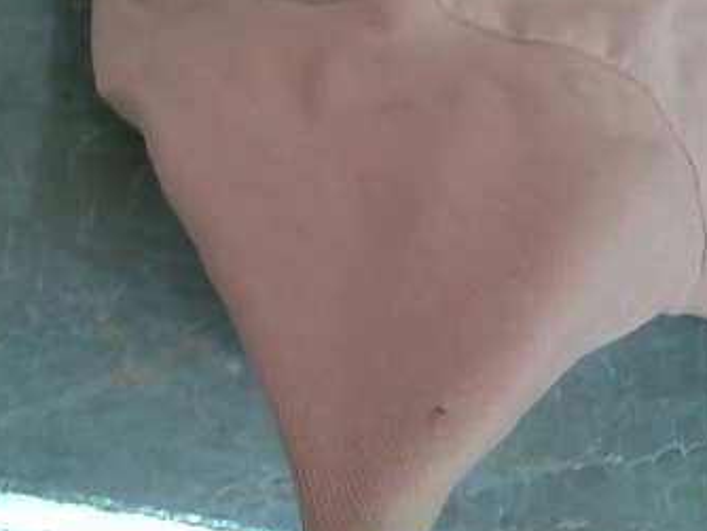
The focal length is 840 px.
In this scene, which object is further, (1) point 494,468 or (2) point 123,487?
(1) point 494,468

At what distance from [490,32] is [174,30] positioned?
0.099m

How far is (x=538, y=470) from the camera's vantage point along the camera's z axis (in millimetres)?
303

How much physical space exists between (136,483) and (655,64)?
0.719 feet

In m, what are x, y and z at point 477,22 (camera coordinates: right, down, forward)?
(0.037, -0.074, 0.254)

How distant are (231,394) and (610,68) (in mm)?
162

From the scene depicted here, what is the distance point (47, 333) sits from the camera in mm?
218

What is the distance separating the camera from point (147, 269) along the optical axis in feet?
0.747

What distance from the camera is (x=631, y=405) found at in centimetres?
32.1

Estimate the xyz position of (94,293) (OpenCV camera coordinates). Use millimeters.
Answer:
(-70, 7, 222)

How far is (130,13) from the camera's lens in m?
0.207

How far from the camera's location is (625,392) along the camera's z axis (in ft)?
1.044

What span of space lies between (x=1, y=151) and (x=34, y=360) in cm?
5.5

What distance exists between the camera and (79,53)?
0.696 ft

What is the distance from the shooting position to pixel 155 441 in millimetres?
235

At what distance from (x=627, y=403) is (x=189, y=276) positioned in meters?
0.181

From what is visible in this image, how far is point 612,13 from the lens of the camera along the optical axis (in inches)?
11.01

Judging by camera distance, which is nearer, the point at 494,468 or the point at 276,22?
the point at 276,22

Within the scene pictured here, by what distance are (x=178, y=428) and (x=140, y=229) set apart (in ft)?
0.192

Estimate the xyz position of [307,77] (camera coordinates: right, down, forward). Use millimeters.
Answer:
(-12, -48, 214)
